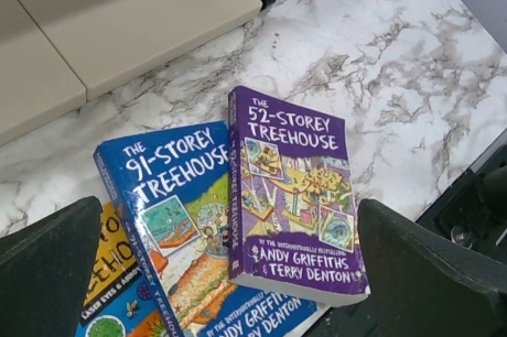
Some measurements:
Measured from the fingertips, the purple book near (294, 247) is 231 mm away.
